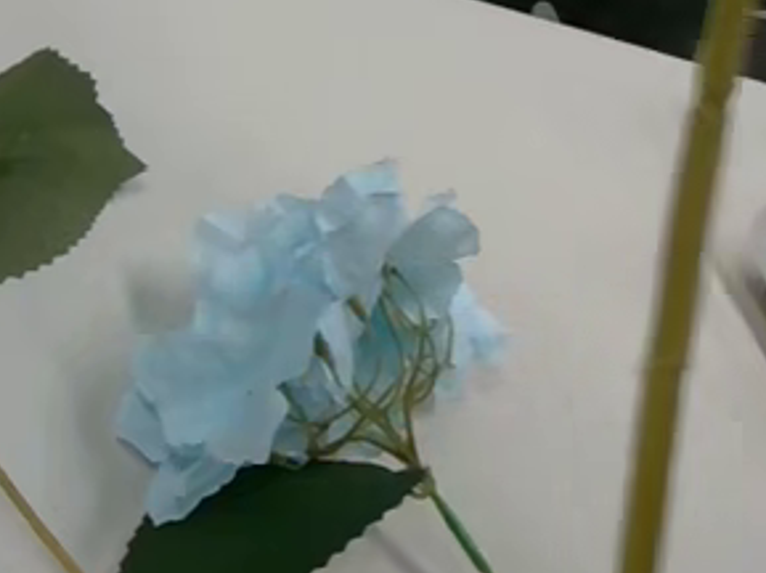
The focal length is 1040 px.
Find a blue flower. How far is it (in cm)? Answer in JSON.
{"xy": [290, 330], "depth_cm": 31.7}
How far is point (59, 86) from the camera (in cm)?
35.2
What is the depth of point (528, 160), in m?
0.603
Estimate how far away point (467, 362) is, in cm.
46.3
